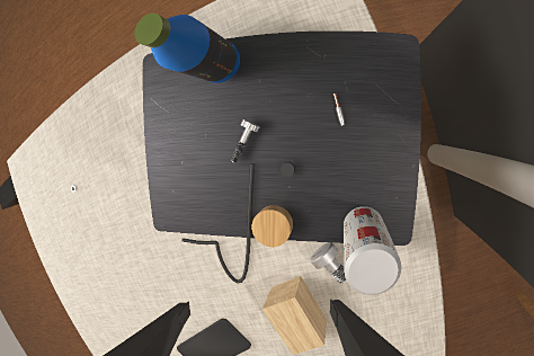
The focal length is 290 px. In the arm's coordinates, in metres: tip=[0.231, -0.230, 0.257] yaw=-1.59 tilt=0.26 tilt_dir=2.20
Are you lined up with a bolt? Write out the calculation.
Bolt: pixel (329, 261)
Spot straight below the gripper: (310, 194)
Offset right in the picture ≈ 0.028 m
Offset up in the picture ≈ -0.076 m
Picture right, in the arm's axes = (cos(yaw), sin(yaw)) = (cos(-1.59), sin(-1.59)) = (-0.019, -1.000)
Picture up, in the arm's axes = (-sin(yaw), cos(yaw)) = (1.000, -0.019)
Move = offset right * picture right + offset up * picture up = 0.028 * (-0.019, -1.000) + (-0.076) * (1.000, -0.019) = (-0.077, -0.027) m
Target = tip + move = (0.231, -0.230) + (-0.077, -0.027) = (0.154, -0.257) m
Length of the move = sqrt((-0.077)^2 + (-0.027)^2) = 0.082 m
Lined up (within 0.02 m)? 0.082 >= 0.02, so no
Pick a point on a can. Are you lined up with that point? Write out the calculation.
Can: pixel (368, 252)
Spot straight below the gripper: (310, 194)
Offset right in the picture ≈ 0.064 m
Offset up in the picture ≈ -0.021 m
Picture right, in the arm's axes = (cos(yaw), sin(yaw)) = (cos(-1.59), sin(-1.59)) = (-0.019, -1.000)
Picture up, in the arm's axes = (-sin(yaw), cos(yaw)) = (1.000, -0.019)
Move = offset right * picture right + offset up * picture up = 0.064 * (-0.019, -1.000) + (-0.021) * (1.000, -0.019) = (-0.022, -0.064) m
Target = tip + move = (0.231, -0.230) + (-0.022, -0.064) = (0.209, -0.294) m
Length of the move = sqrt((-0.022)^2 + (-0.064)^2) = 0.068 m
Lined up (within 0.02 m)? 0.068 >= 0.02, so no
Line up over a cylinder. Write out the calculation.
Cylinder: pixel (272, 225)
Spot straight below the gripper: (310, 194)
Offset right in the picture ≈ -0.047 m
Offset up in the picture ≈ -0.037 m
Picture right, in the arm's axes = (cos(yaw), sin(yaw)) = (cos(-1.59), sin(-1.59)) = (-0.019, -1.000)
Picture up, in the arm's axes = (-sin(yaw), cos(yaw)) = (1.000, -0.019)
Move = offset right * picture right + offset up * picture up = -0.047 * (-0.019, -1.000) + (-0.037) * (1.000, -0.019) = (-0.036, 0.048) m
Target = tip + move = (0.231, -0.230) + (-0.036, 0.048) = (0.195, -0.182) m
Length of the move = sqrt((-0.036)^2 + 0.048^2) = 0.060 m
Lined up before the move (within 0.02 m)? 0.060 >= 0.02, so no
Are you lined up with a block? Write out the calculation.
Block: pixel (295, 316)
Spot straight below the gripper: (310, 194)
Offset right in the picture ≈ -0.011 m
Offset up in the picture ≈ -0.148 m
Picture right, in the arm's axes = (cos(yaw), sin(yaw)) = (cos(-1.59), sin(-1.59)) = (-0.019, -1.000)
Picture up, in the arm's axes = (-sin(yaw), cos(yaw)) = (1.000, -0.019)
Move = offset right * picture right + offset up * picture up = -0.011 * (-0.019, -1.000) + (-0.148) * (1.000, -0.019) = (-0.148, 0.014) m
Target = tip + move = (0.231, -0.230) + (-0.148, 0.014) = (0.083, -0.216) m
Length of the move = sqrt((-0.148)^2 + 0.014^2) = 0.149 m
Lined up (within 0.02 m)? 0.149 >= 0.02, so no
